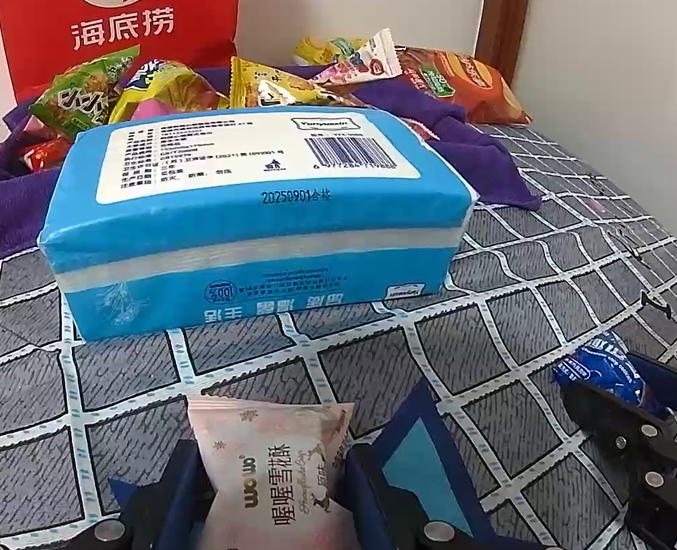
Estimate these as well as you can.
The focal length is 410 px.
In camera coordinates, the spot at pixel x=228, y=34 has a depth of 35.2 centimetres.
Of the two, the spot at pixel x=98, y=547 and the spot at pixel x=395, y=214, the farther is the spot at pixel x=395, y=214.
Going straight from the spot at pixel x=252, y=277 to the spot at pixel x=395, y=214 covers 5.7 centimetres.
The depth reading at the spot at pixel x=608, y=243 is 27.4 centimetres.
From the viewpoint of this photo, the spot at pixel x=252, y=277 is 14.5 centimetres away.
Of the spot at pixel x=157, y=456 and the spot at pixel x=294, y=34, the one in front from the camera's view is the spot at pixel x=157, y=456.
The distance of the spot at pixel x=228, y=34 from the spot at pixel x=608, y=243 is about 38.5 centimetres.
